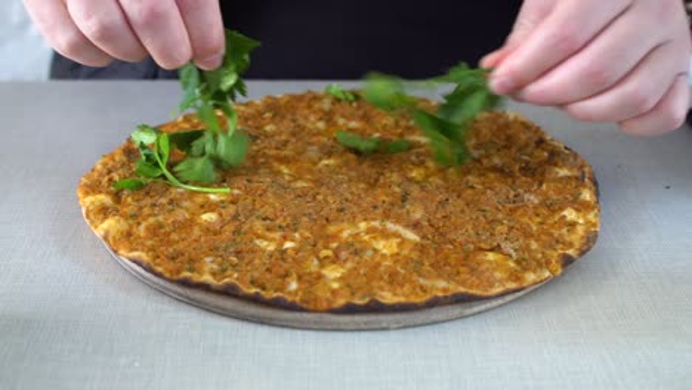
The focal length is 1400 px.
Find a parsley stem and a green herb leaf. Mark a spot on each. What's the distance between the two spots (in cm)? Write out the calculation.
Parsley stem: pixel (187, 186), depth ≈ 68.5 cm
Green herb leaf: pixel (447, 113), depth ≈ 69.6 cm
Gap in the image plane ≈ 13.3 cm
Depth gap = 69.6 − 68.5 = 1.1 cm
Straight-line distance = √(gap in the image plane² + depth gap²) = √(13.3² + 1.1²) = 13.3 cm
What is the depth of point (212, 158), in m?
0.71
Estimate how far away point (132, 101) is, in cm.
85.7
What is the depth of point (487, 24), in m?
0.90
